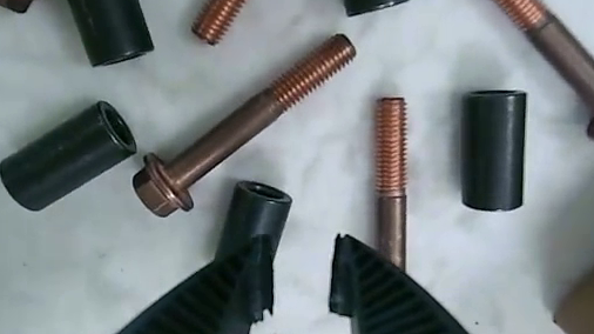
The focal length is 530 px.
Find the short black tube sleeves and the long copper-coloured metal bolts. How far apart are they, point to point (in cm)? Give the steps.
Short black tube sleeves: pixel (68, 155), depth: about 14.4 cm
Long copper-coloured metal bolts: pixel (249, 120), depth: about 15.0 cm
Gap across the image: about 4.9 cm
Depth gap = 15.0 - 14.4 = 0.6 cm
Total distance = sqrt(gap across the image^2 + depth gap^2) = sqrt(4.9^2 + 0.6^2) = 4.9 cm
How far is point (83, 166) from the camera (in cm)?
14.5
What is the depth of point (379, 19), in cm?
15.5
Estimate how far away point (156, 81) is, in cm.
15.6
